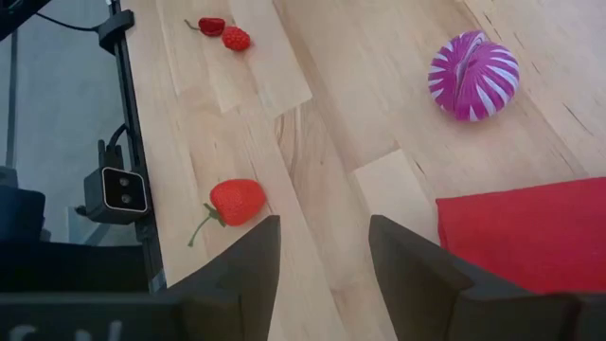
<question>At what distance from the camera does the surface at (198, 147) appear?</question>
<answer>12.3 in</answer>
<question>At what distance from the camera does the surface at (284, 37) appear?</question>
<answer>12.1 in</answer>
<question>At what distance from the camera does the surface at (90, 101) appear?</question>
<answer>68.6 in</answer>
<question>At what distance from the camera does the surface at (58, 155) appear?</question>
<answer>68.2 in</answer>
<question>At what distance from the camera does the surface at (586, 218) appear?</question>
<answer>6.7 in</answer>
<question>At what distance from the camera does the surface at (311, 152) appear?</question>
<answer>10.4 in</answer>
